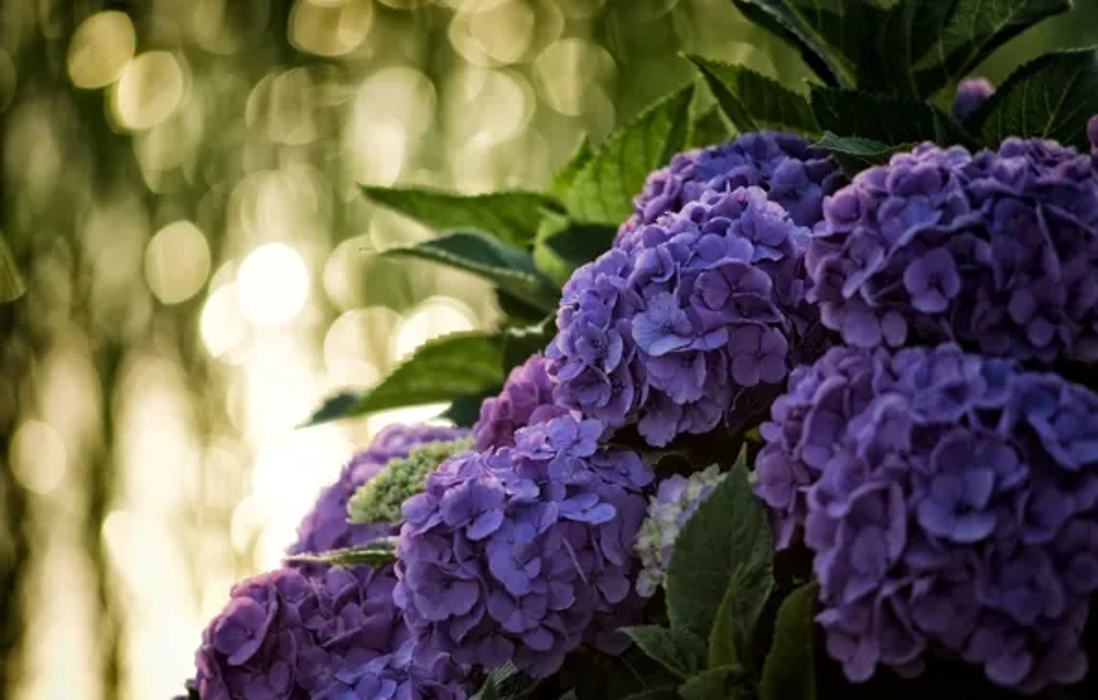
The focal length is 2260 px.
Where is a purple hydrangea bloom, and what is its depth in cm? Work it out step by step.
Pixel: (686, 321)
Edge pixels: (560, 402), (807, 236)
Size in the image = √((807 - 560)² + (402 - 236)²) = 298 px
Physical size ≈ 13.4 cm
Distance = focal length · physical size / size in the image = 2260 · 13.4 / 298 = 101.6 cm
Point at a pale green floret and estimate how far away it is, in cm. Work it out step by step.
Pixel: (400, 481)
Edge pixels: (350, 520), (470, 439)
Size in the image = √((470 - 350)² + (520 - 439)²) = 145 px
Physical size ≈ 7.7 cm
Distance = focal length · physical size / size in the image = 2260 · 7.7 / 145 = 120.0 cm
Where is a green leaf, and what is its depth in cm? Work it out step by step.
Pixel: (430, 376)
Edge pixels: (303, 426), (502, 350)
Size in the image = √((502 - 303)² + (426 - 350)²) = 213 px
Physical size ≈ 12.7 cm
Distance = focal length · physical size / size in the image = 2260 · 12.7 / 213 = 134.8 cm
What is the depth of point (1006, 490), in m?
0.894
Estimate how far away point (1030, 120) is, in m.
1.131
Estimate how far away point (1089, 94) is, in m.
1.116
